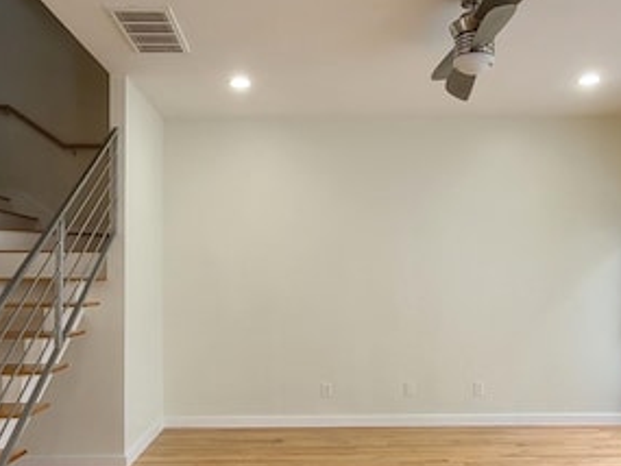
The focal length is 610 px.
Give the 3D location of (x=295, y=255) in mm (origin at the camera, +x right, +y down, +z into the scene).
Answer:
(-134, 204, 5308)

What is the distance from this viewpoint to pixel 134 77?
4.30 m

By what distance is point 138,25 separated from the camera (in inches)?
133

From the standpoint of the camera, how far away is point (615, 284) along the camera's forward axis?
5.35 meters

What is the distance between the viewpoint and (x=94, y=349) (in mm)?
4124

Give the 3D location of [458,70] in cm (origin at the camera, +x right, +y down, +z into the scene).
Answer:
(75, -82, 317)

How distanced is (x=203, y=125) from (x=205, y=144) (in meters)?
0.17

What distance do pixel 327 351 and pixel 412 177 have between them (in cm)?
170

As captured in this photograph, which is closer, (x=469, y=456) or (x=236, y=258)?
(x=469, y=456)

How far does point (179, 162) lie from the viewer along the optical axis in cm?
533

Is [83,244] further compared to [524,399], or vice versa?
[524,399]

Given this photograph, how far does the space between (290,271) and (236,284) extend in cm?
49

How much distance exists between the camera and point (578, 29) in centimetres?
350

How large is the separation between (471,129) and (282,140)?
65.8 inches

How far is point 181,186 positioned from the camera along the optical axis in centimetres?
530

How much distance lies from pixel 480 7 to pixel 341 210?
9.03 ft

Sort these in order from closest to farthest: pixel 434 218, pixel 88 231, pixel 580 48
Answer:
pixel 580 48
pixel 88 231
pixel 434 218

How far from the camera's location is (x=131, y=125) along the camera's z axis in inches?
172

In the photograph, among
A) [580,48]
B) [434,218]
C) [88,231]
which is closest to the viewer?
[580,48]

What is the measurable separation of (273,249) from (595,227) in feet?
9.29

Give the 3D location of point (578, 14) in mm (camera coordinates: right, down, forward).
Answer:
(1413, -1150, 3299)

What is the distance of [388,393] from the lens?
17.2 ft

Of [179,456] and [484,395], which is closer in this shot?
[179,456]
